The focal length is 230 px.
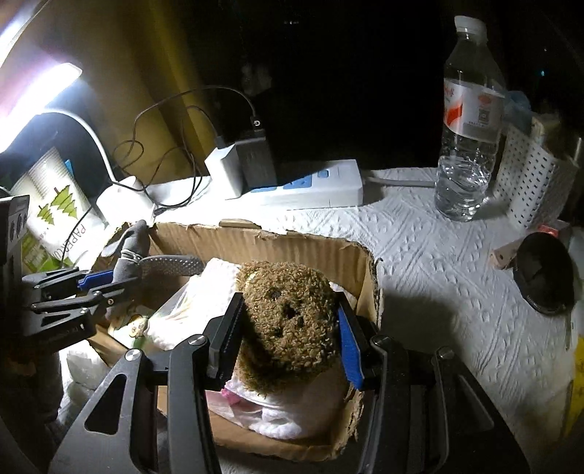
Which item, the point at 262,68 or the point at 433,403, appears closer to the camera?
the point at 433,403

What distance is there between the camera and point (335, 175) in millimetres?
264

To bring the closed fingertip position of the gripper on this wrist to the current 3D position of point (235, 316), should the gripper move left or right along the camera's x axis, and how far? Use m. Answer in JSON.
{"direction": "left", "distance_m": 0.025}

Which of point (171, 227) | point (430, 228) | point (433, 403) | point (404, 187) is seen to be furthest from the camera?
point (404, 187)

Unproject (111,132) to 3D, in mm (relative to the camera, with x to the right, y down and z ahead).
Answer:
(-388, -231, 337)

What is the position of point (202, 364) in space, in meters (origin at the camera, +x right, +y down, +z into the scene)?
(-0.031, 0.045, 0.066)

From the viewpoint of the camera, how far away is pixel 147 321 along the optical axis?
0.155m

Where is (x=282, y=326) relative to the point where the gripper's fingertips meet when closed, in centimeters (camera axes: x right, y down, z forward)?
(-0.4, 0.3, -3.3)

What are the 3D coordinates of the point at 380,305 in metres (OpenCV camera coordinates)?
(0.047, 0.034, 0.104)

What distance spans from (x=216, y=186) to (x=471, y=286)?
0.298m

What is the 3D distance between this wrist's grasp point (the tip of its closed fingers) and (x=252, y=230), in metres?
0.056

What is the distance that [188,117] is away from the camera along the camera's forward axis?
39.2 centimetres

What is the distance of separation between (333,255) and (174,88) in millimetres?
446

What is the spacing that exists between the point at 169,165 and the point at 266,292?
0.475 metres

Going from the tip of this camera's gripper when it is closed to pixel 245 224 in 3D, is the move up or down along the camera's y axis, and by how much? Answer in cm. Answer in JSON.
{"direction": "up", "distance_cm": 4.6}

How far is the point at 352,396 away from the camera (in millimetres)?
85

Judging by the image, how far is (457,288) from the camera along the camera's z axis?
0.519 ft

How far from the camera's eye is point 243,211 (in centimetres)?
27.6

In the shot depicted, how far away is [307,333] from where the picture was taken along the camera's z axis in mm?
93

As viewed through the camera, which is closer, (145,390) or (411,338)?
(145,390)

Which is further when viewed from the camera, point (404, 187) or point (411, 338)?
point (404, 187)

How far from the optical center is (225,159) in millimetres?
234

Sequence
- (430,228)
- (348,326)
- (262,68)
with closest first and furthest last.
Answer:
1. (348,326)
2. (430,228)
3. (262,68)

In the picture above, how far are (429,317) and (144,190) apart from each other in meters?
0.407

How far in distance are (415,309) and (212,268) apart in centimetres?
16.1

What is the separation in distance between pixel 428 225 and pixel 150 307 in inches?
11.87

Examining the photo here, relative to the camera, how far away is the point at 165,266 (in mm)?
190
